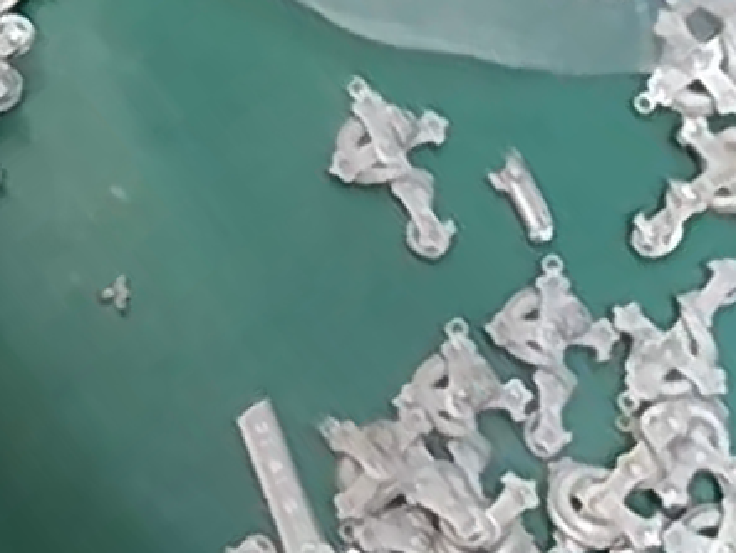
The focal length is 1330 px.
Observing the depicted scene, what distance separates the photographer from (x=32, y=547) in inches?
13.31

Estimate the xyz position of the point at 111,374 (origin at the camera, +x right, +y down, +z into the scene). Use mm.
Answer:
(-69, 26, 352)

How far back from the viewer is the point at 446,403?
349mm

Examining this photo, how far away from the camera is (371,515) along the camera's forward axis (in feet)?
1.12

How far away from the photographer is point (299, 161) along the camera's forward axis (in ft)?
1.21

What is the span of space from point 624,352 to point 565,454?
31mm

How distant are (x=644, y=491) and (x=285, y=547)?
94 millimetres

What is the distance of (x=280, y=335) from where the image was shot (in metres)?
0.36

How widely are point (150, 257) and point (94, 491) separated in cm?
6.6

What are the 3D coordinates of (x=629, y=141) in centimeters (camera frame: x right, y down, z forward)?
(7.2, -3.7, 37.5)

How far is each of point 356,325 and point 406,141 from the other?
5.3 centimetres

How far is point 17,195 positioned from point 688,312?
0.18 meters

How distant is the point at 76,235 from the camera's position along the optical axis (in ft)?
1.19

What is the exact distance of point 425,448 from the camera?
0.34 metres

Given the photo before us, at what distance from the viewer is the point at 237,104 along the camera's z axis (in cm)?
37.4

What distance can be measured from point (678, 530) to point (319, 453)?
0.10 m

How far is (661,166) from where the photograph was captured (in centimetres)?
37.3

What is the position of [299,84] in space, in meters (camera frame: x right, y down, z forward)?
(-0.019, -0.054, 0.373)
